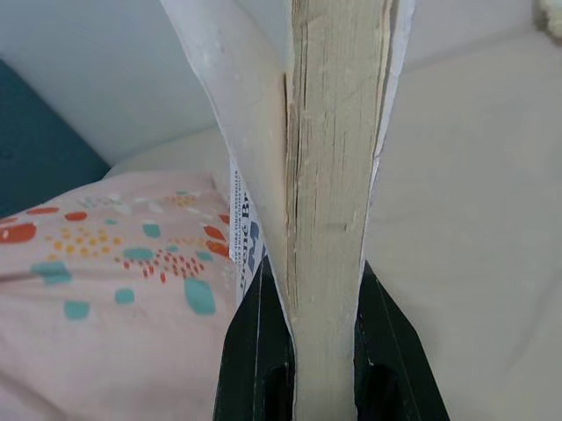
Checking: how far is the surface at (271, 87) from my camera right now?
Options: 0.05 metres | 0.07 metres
0.07 metres
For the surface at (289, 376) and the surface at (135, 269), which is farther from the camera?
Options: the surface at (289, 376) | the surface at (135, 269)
the surface at (135, 269)
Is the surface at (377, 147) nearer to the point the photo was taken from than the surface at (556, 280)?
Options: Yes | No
Yes
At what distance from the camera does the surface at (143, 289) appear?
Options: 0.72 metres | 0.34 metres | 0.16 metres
0.34 metres
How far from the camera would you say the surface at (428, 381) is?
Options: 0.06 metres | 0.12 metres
0.06 metres
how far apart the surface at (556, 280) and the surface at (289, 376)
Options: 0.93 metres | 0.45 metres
0.45 metres
